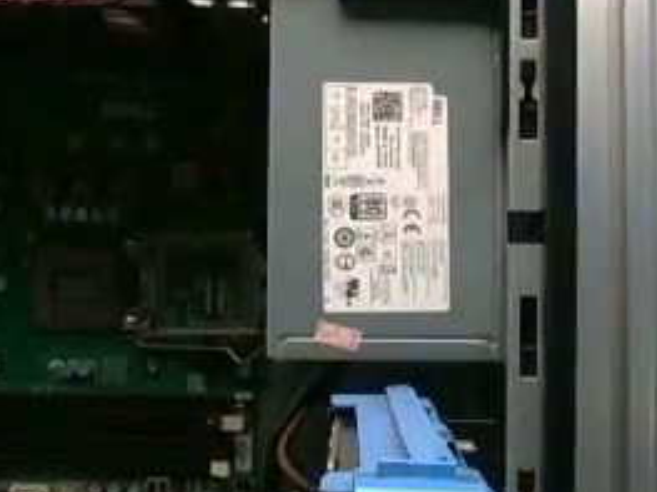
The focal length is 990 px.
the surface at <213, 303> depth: 46.3 cm
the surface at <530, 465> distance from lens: 32.1 cm
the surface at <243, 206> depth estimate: 46.7 cm
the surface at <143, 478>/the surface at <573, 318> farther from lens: The surface at <143, 478>
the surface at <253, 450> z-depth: 46.9 cm
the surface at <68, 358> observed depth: 46.7 cm
